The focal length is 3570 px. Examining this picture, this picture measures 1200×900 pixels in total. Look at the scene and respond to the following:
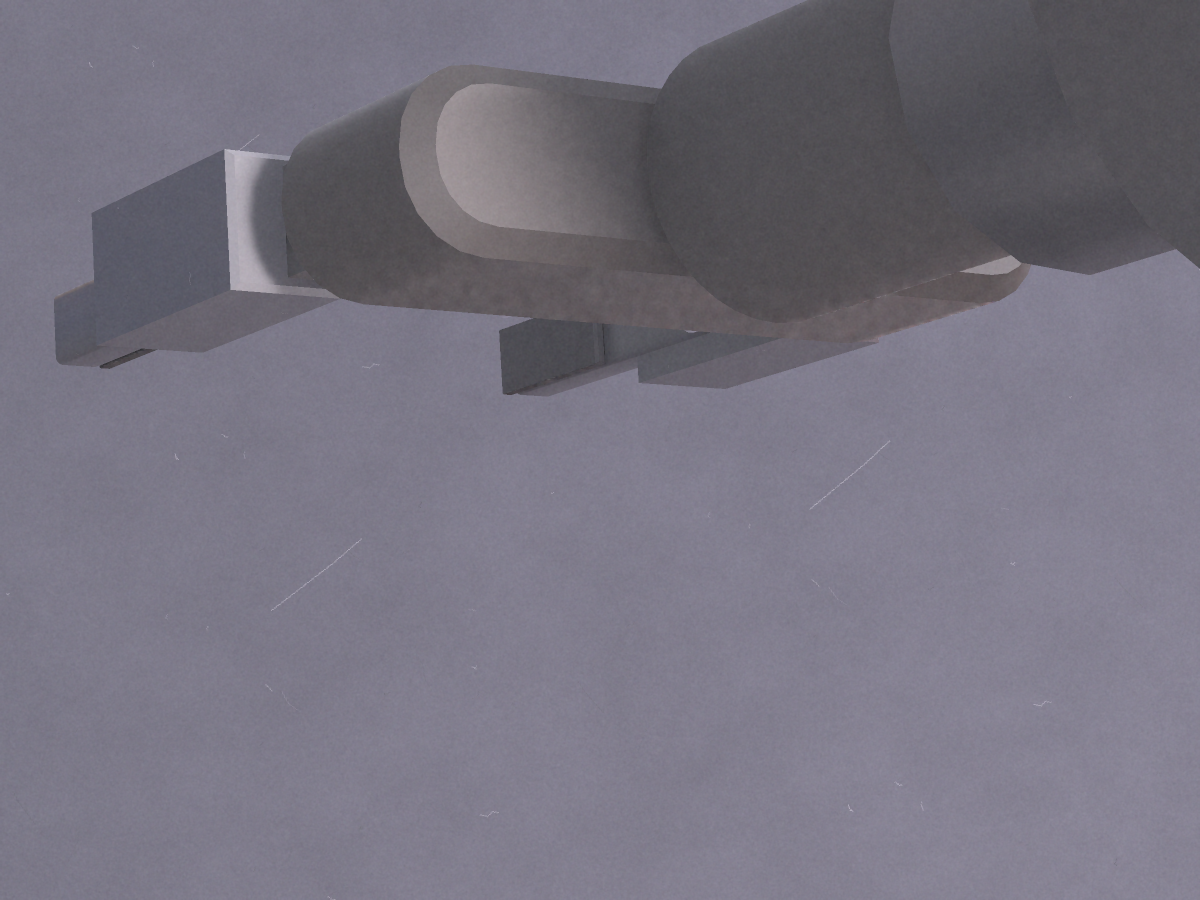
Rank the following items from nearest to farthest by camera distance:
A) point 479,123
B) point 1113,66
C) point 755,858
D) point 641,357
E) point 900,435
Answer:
1. point 1113,66
2. point 479,123
3. point 641,357
4. point 755,858
5. point 900,435

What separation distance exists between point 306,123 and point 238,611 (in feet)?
0.97

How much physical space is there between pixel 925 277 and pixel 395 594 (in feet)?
3.79

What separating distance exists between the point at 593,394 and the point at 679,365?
1.10m

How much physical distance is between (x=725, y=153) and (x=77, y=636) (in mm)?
1158

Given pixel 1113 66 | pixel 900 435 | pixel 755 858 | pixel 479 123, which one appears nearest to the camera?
pixel 1113 66

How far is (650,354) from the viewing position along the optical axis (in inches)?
23.20

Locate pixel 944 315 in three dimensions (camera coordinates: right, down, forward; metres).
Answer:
(0.052, -0.020, 0.536)

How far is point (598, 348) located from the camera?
23.51 inches

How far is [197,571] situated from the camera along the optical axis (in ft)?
5.31

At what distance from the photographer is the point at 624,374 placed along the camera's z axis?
169.3 cm

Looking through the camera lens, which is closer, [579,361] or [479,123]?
[479,123]

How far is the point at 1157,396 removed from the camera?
5.554 ft

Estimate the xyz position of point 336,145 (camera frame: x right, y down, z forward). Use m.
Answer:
(-0.036, -0.042, 0.486)

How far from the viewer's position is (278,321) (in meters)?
0.53

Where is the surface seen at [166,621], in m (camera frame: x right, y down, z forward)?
(-0.195, 0.077, 1.602)

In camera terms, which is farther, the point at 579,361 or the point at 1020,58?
the point at 579,361

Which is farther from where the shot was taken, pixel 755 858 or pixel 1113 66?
pixel 755 858

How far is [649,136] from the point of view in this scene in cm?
48.7

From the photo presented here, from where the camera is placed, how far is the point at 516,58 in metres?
1.81

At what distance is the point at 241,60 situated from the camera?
1.81 meters

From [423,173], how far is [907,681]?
3.749 feet
